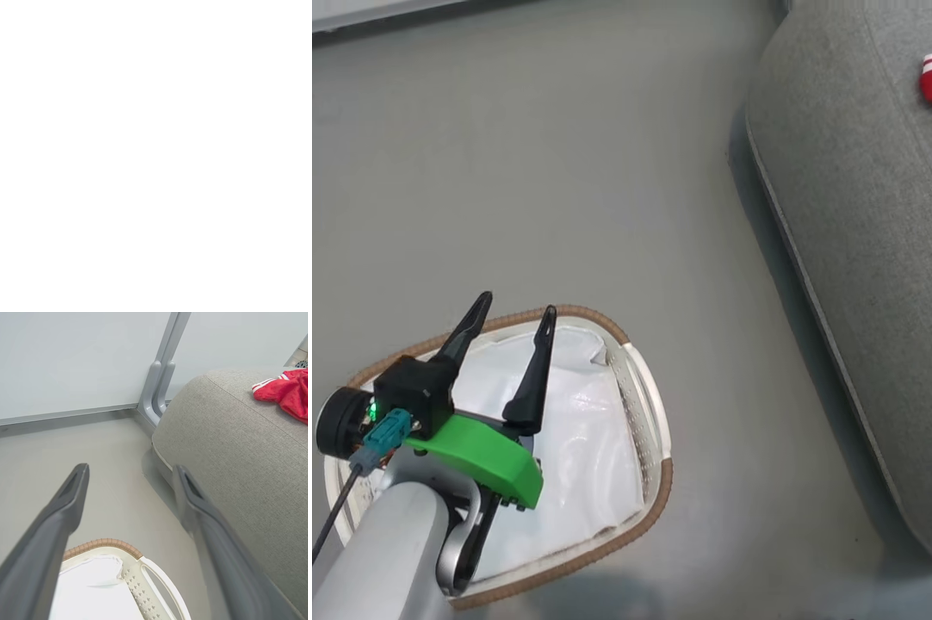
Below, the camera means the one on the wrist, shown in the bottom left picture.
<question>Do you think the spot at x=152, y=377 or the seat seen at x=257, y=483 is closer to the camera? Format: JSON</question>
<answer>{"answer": "seat seen at x=257, y=483"}</answer>
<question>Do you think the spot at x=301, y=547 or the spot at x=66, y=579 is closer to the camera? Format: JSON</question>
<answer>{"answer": "spot at x=66, y=579"}</answer>
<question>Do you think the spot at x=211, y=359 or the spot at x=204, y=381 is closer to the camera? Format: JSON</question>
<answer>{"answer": "spot at x=204, y=381"}</answer>
